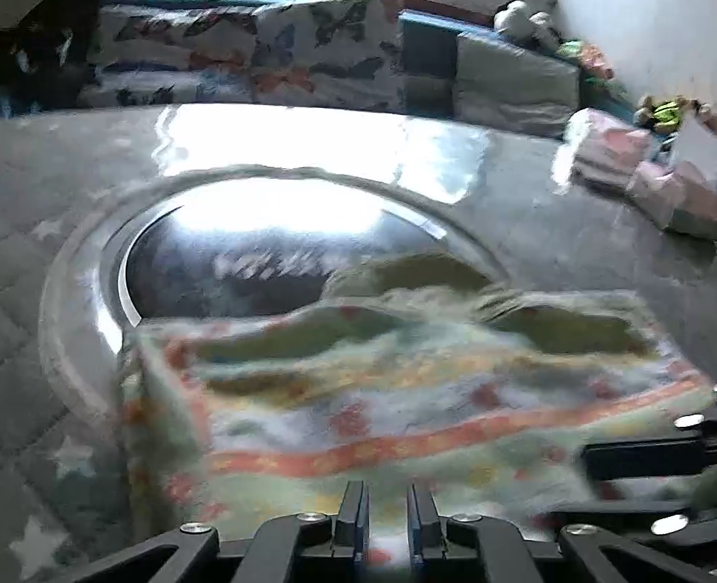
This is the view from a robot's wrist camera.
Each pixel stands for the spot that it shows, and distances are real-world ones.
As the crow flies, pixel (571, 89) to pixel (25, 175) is 229 centimetres.
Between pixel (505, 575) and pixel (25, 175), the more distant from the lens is pixel (25, 175).
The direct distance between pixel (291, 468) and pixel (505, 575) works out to 12 centimetres.
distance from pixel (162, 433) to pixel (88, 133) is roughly 42 centimetres
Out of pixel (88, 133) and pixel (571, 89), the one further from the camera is pixel (571, 89).
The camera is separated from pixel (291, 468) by 18 centimetres.
